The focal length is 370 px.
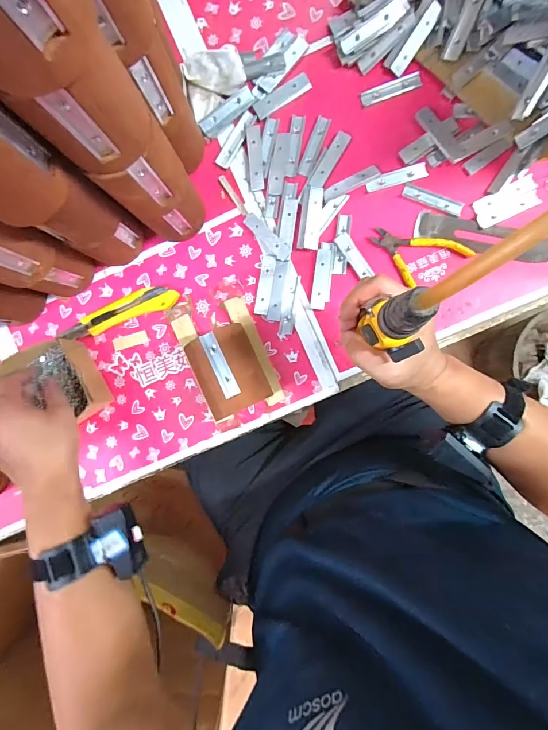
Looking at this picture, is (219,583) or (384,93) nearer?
(384,93)

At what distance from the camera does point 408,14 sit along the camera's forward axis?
448 millimetres

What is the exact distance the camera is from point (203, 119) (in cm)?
49.1

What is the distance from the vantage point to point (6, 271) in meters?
0.376

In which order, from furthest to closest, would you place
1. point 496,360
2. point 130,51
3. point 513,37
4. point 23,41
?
point 496,360, point 513,37, point 130,51, point 23,41

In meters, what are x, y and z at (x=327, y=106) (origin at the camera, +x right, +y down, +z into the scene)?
(0.070, -0.340, 0.488)

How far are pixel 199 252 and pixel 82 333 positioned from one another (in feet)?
0.635

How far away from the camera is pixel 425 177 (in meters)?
0.484

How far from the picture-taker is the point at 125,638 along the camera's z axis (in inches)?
13.78

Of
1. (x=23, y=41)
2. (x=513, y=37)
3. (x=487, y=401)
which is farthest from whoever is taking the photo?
(x=513, y=37)

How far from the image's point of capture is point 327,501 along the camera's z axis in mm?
419

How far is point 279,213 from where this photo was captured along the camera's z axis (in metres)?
0.497

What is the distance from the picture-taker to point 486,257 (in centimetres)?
15.6

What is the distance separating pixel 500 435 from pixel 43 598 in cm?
45.5

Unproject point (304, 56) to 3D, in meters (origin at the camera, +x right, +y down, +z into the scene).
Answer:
(0.039, -0.399, 0.480)

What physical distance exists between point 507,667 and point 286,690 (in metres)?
0.145

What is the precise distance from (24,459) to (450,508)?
1.398 feet

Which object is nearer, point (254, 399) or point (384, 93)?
point (254, 399)

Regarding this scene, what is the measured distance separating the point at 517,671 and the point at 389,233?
1.459ft

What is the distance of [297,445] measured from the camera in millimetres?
540

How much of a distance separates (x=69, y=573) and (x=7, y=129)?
14.67 inches

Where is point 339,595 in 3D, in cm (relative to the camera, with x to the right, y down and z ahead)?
(5.2, 18.5, 29.7)
